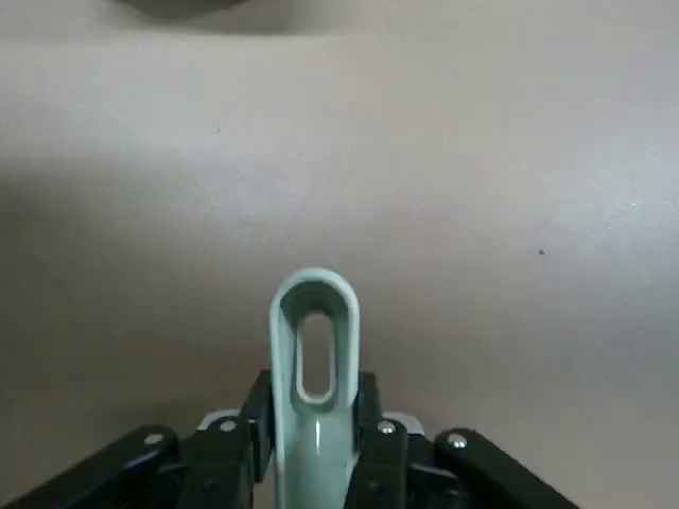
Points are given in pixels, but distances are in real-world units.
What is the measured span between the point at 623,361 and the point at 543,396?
2.24 inches

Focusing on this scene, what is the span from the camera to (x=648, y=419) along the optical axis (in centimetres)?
24.6

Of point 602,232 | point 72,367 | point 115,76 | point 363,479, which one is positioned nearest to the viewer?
point 363,479

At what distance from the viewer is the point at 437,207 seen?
0.276 m

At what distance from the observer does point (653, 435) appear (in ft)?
0.801

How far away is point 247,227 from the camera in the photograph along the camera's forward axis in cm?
26.9

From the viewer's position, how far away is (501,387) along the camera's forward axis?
24.9cm

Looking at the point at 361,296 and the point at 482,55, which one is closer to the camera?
the point at 361,296

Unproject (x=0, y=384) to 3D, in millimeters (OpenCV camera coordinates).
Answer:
(-202, 73, 242)

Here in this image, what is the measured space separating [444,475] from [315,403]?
64 millimetres

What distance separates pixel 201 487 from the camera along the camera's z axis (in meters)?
0.079

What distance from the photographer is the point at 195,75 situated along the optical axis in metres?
0.296

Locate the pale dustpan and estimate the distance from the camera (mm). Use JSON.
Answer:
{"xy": [314, 339], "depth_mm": 252}

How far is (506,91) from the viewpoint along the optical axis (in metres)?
0.299

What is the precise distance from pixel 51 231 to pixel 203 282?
0.350ft

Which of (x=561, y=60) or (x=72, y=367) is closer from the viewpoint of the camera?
(x=72, y=367)

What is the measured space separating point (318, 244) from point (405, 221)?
60 millimetres

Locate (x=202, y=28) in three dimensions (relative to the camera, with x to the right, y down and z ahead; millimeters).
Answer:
(-105, -175, 307)
